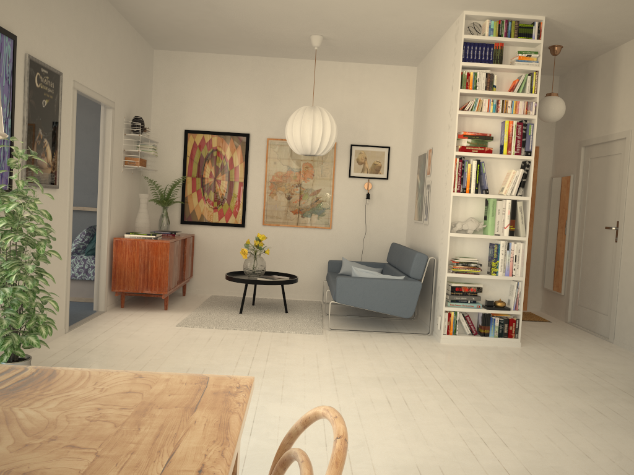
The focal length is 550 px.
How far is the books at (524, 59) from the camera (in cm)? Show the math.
Endpoints: (510, 59), (537, 60)
Real span ≈ 23.4 cm
Apparent span = √((537 - 510)² + (60 - 59)²) = 27 px
Depth = focal length · real span / apparent span = 550 · 23.4 / 27 = 476.7 cm
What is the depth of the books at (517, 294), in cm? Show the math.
Endpoints: (518, 281), (516, 310)
Real span ≈ 26.3 cm
Apparent span = √((518 - 516)² + (310 - 281)²) = 29 px
Depth = focal length · real span / apparent span = 550 · 26.3 / 29 = 498.8 cm
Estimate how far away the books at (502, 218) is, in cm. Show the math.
Endpoints: (504, 199), (500, 235)
Real span ≈ 32.6 cm
Apparent span = √((504 - 500)² + (235 - 199)²) = 36 px
Depth = focal length · real span / apparent span = 550 · 32.6 / 36 = 498.1 cm
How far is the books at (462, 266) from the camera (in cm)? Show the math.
Endpoints: (448, 266), (477, 266)
Real span ≈ 26.0 cm
Apparent span = 477 - 448 = 29 px
Depth = focal length · real span / apparent span = 550 · 26.0 / 29 = 493.1 cm
